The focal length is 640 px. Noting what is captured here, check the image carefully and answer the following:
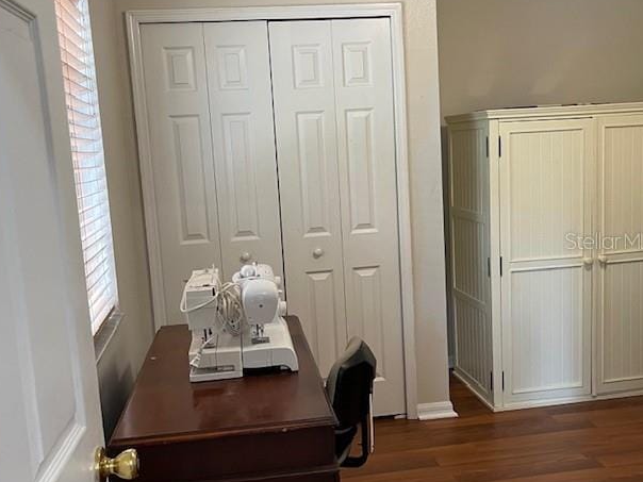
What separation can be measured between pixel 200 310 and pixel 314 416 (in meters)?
0.49

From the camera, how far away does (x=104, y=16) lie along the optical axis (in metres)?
2.59

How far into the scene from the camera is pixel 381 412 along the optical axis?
3.37 m

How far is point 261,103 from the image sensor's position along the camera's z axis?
3.08m

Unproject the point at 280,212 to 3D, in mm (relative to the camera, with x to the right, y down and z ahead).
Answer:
(-201, -141, 3153)

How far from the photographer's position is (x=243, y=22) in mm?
3005

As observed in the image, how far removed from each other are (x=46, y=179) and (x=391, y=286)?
253cm

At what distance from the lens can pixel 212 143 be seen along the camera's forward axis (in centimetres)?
307

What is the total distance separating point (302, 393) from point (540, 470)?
1.62 metres

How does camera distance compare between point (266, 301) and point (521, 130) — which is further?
point (521, 130)

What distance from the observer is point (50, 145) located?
923 mm

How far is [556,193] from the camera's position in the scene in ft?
10.8

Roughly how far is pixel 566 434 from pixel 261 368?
1961 millimetres

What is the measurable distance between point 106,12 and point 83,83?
80 centimetres

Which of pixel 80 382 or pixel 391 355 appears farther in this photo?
pixel 391 355

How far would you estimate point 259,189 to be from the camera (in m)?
3.13

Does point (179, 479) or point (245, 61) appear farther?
point (245, 61)

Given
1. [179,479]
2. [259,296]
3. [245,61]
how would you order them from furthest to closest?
1. [245,61]
2. [259,296]
3. [179,479]

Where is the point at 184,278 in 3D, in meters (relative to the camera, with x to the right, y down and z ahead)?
(-0.67, 0.18, 3.14)

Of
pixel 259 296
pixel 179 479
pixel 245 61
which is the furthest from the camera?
pixel 245 61

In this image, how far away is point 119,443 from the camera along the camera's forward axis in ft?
4.70

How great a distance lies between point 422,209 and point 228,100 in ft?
3.60

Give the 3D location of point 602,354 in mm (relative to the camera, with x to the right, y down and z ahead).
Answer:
(1517, 616, 3473)
